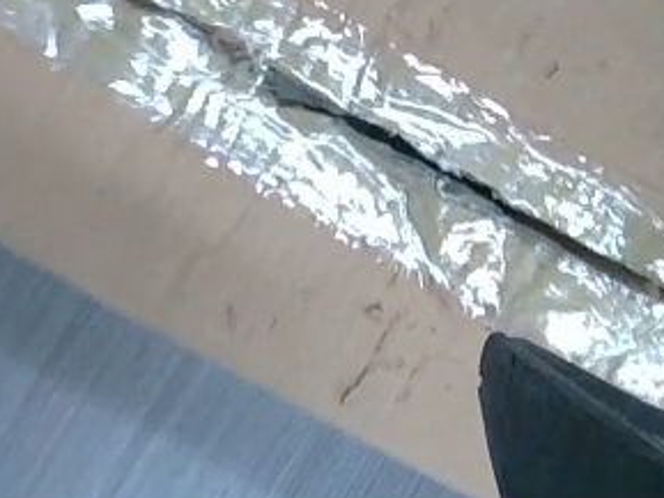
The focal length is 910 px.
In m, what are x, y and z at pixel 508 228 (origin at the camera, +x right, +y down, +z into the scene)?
(0.053, -0.006, 0.278)

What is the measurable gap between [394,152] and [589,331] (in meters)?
0.082

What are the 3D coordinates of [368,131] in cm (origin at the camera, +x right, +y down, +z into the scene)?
(1.0, -3.5, 27.0)

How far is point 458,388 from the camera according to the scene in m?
0.279

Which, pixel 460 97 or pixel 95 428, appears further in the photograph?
pixel 95 428

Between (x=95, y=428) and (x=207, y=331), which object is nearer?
(x=207, y=331)

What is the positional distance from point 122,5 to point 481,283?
13.4 cm

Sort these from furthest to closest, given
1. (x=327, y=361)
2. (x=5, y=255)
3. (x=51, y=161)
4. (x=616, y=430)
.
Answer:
(x=5, y=255), (x=327, y=361), (x=51, y=161), (x=616, y=430)

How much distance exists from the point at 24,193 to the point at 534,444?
0.555ft

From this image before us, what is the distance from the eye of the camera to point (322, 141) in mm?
268

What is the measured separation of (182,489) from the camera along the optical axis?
363 millimetres

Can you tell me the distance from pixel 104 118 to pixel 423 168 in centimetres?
9.5

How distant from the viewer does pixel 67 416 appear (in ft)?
1.158

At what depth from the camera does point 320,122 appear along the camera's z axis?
267mm

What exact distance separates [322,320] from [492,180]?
6.6 cm

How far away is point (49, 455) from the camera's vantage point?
1.156ft

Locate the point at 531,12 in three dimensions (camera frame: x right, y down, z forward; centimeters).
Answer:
(5.9, -7.0, 27.4)

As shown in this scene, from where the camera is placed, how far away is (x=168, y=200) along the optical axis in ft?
0.841

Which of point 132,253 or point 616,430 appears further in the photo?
point 132,253

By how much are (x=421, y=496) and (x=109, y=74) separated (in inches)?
8.89

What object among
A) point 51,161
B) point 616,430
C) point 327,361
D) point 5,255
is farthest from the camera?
point 5,255

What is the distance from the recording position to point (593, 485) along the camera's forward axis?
10.9cm

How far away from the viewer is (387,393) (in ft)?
0.894
